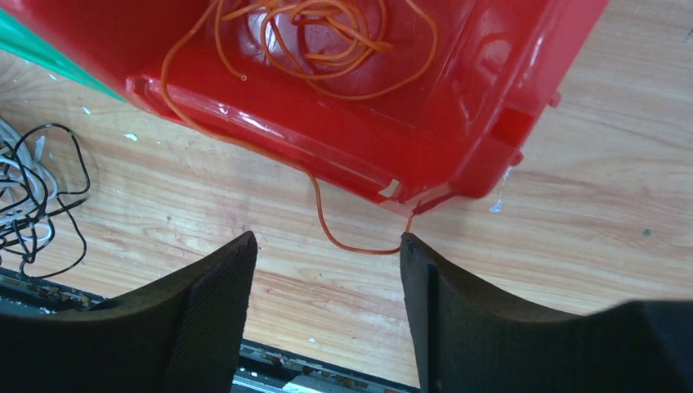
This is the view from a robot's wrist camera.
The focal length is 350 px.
* **the point at <109, 162> depth (millimetres):** 197
* **the point at <216, 82> depth (millimetres):** 125
* **the point at <145, 235> depth (millimetres):** 219
